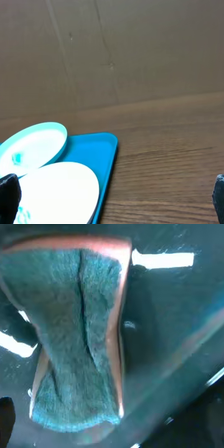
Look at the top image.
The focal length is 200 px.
The white plate at pixel [58, 186] is positioned to the gripper's left.
Taken left-right from the claw, the tray at pixel [105, 149] is located 2.5 centimeters to the left.
The gripper-frame vertical offset from the gripper line to the white plate at pixel [58, 186] comes out to 20.4 centimeters down.
Measured along the approach axis, the fingertips are short of the tray at pixel [105, 149] by 29.4 centimeters.
The camera is separated from the white plate at pixel [58, 186] by 36.5 centimeters.
